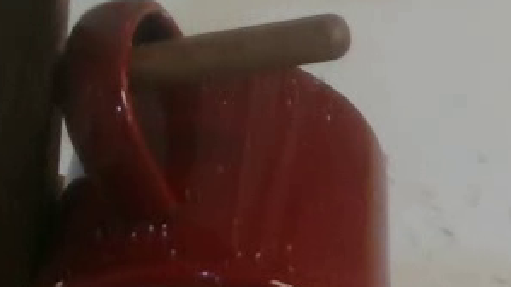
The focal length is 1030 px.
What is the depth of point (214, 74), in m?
0.22
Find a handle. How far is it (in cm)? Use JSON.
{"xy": [98, 101], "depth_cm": 21.0}
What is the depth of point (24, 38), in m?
0.20
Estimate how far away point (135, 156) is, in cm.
21.4
